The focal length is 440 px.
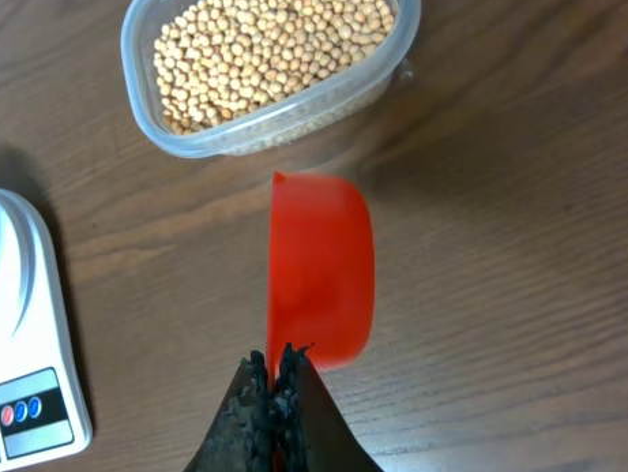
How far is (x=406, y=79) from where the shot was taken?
27.7 centimetres

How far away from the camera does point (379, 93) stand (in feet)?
0.853

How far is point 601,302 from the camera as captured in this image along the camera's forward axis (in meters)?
0.237

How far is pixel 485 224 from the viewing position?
255 mm

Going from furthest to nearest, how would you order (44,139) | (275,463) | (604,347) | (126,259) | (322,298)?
(44,139) > (126,259) > (604,347) > (322,298) > (275,463)

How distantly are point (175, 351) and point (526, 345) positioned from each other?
0.211 metres

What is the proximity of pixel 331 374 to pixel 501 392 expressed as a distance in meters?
0.090

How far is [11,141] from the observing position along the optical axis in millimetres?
360

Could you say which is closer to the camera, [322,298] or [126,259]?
[322,298]

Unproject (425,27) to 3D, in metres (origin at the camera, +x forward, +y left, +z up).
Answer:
(0.279, -0.067, 0.127)

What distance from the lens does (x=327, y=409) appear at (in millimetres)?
71

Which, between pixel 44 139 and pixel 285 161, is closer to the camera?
pixel 285 161

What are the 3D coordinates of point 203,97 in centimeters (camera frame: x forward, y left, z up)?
(25.5, 6.5, 8.2)

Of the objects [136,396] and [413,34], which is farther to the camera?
[136,396]

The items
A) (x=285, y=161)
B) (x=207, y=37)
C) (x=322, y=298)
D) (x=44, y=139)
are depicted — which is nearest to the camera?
(x=322, y=298)

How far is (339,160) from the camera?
28.1cm

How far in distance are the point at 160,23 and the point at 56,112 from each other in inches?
6.13

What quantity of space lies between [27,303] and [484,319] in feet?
0.995

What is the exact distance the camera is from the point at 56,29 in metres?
0.363

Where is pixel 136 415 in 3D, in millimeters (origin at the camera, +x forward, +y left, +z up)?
(293, 123, -124)

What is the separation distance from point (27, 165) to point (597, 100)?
1.329 ft

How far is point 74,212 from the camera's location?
0.331 m

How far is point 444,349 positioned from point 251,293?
0.391 ft
